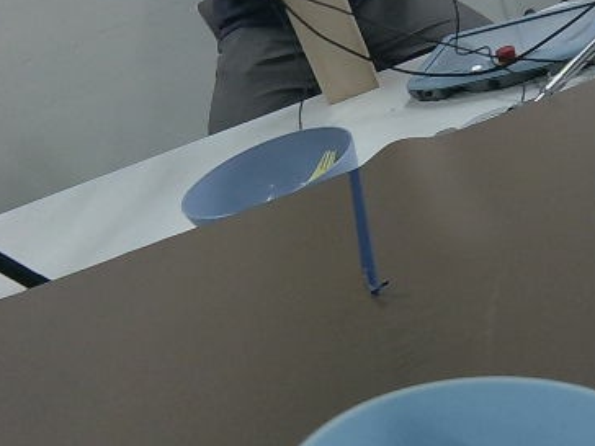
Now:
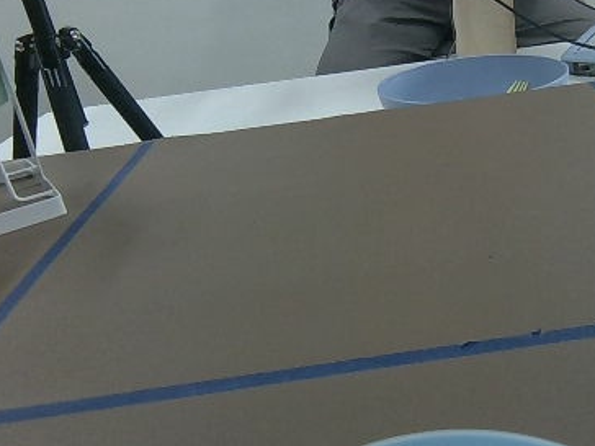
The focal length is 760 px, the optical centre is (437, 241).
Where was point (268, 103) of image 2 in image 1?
[146, 187]
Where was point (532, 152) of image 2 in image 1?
[255, 290]
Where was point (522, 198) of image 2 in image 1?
[215, 363]
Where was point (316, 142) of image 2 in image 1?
[93, 298]
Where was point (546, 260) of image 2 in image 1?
out of view
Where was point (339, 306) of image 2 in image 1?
out of view
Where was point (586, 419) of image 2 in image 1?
out of view
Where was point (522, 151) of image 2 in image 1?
[249, 289]
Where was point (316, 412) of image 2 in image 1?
out of view
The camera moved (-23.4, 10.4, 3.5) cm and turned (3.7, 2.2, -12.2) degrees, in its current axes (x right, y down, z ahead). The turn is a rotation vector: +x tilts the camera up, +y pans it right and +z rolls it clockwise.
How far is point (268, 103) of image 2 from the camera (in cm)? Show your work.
Match in image 1: (146, 187)
Lens distortion: small
Corrected for the turn = (146, 187) rotated by (-3.7, -2.2, 12.2) degrees = (127, 171)
Parallax in x = 127 - 268 = -141 px
Pixels from centre = 127 - 437 = -310 px
Depth = (focal length · move right - pixels from centre · move ahead) / parallax = (760 · (-23.4) - (-310) · 3.5) / (-141) = (-17784 - (-1085)) / (-141) = -16699 / (-141) = 118.4 cm
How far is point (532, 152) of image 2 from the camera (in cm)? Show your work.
Match in image 1: (255, 290)
Lens distortion: small
Corrected for the turn = (255, 290) rotated by (-3.7, -2.2, 12.2) degrees = (212, 297)
Parallax in x = 212 - 532 = -320 px
Pixels from centre = 212 - 437 = -225 px
Depth = (focal length · move right - pixels from centre · move ahead) / parallax = (760 · (-23.4) - (-225) · 3.5) / (-320) = (-17784 - (-787.5)) / (-320) = -16996.5 / (-320) = 53.1 cm
